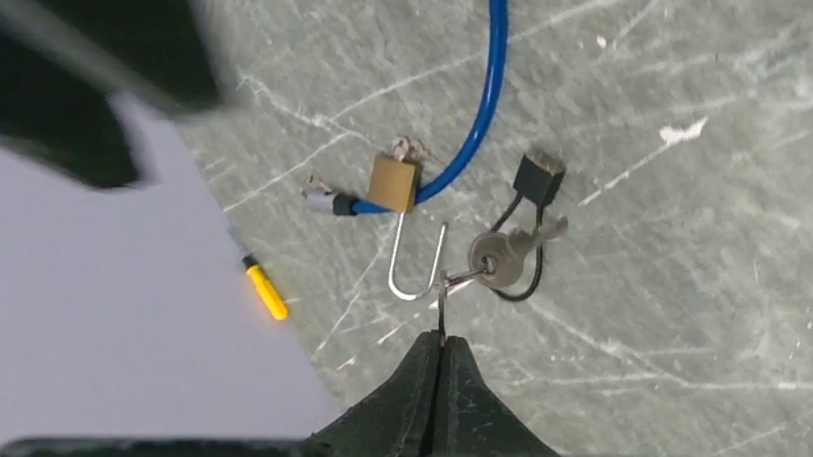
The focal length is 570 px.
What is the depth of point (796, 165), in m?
0.343
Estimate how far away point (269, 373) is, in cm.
74.9
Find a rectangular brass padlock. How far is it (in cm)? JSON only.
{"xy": [395, 175], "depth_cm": 53.4}
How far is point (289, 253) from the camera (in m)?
0.728
